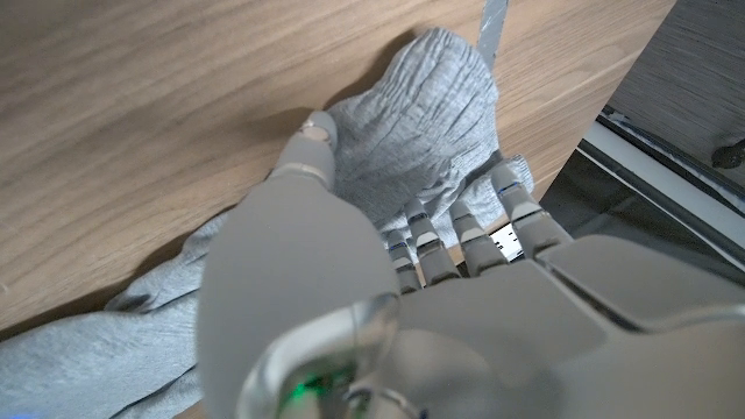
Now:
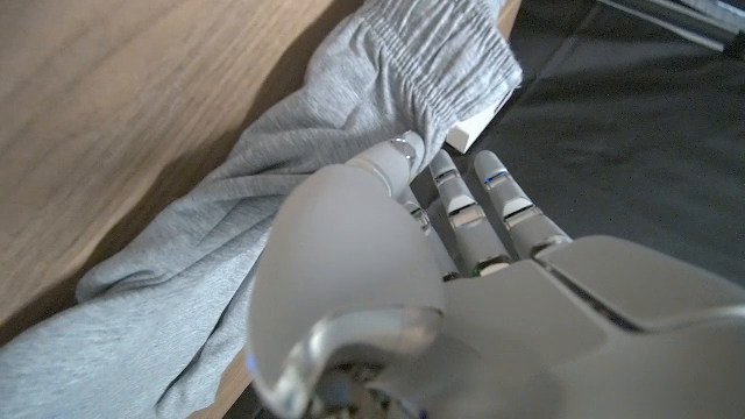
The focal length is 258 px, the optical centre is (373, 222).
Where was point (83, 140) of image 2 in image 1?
[173, 212]
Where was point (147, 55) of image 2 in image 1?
[239, 174]
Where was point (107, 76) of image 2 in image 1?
[209, 181]
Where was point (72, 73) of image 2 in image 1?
[189, 177]
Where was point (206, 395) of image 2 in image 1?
out of view
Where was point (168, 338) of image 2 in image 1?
[152, 366]
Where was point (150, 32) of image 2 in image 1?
[248, 163]
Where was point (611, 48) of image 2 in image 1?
[641, 238]
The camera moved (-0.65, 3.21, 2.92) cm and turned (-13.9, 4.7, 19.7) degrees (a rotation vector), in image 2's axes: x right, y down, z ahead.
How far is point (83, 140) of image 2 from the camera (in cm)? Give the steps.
Match in image 1: (173, 212)
Lens distortion: small
With the camera's turn undone = (173, 212) rotated by (13.9, -4.7, -19.7) degrees = (134, 225)
Disparity in y = 225 − 140 = 85 px
Pixels from centre = 225 − 222 = 3 px
Depth = (focal length × move down − pixels from centre × move ahead) / disparity = (258 × 3.21 − 3 × 2.92) / 85 = (828.18 − 8.76) / 85 = 819.42 / 85 = 9.6 cm
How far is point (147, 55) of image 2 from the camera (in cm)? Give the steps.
Match in image 1: (239, 174)
Lens distortion: small, but non-square pixels can throw off triangulation
Depth ≈ 10.3 cm
